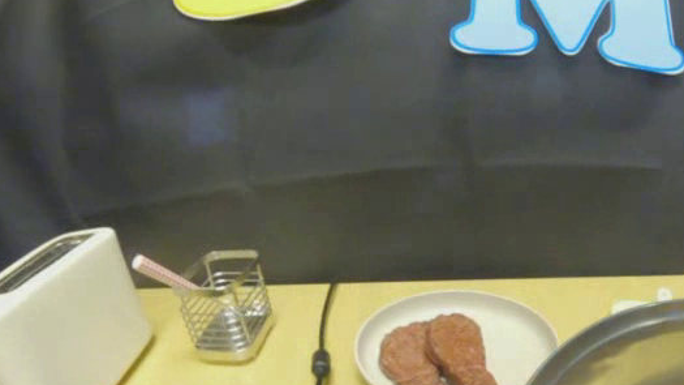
In the comparison between the spot at (202,317) and the spot at (300,94), the closer to the camera is the spot at (202,317).
Between the spot at (450,68) and the spot at (275,232), the lens is nearest to the spot at (450,68).
As far as I can tell, the spot at (318,47) is 0.566m from the camera.
In the real scene, the spot at (300,94) and the spot at (275,232) are separated by 0.234m, point to point.
The distance from the camera to the spot at (357,174) is 0.598m.
Straight-line distance, the spot at (202,317) to the spot at (318,249): 0.231m.
